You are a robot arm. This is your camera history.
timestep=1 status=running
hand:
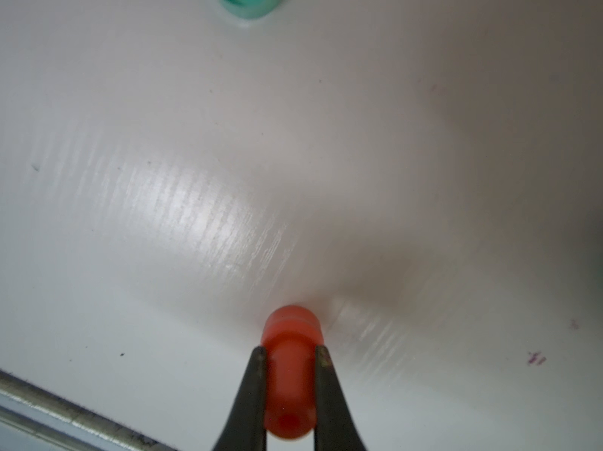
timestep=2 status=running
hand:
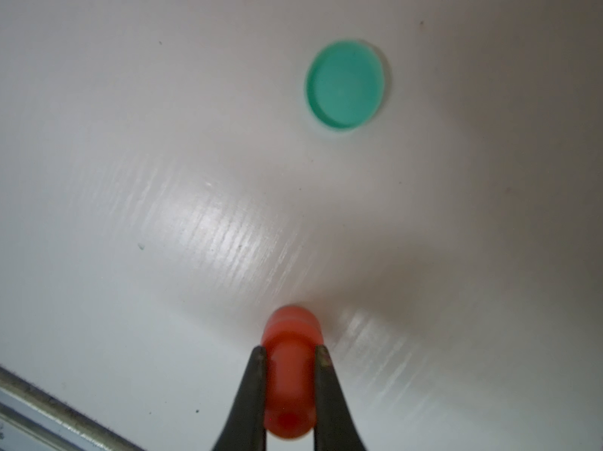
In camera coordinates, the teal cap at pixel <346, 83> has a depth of 3.5 inches.
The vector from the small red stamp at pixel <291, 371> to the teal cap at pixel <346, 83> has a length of 3.6 inches.
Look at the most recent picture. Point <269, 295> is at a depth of 4.2 inches.
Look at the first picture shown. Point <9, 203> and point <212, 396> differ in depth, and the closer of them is point <9, 203>.
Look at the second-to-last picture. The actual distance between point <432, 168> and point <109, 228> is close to 4.9 inches.
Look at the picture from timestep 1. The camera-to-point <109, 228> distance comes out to 3.7 inches.
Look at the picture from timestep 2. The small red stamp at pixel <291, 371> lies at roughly 3.0 inches from the camera.
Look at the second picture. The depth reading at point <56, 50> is 3.5 inches.
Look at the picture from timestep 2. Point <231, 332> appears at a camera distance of 4.4 inches.
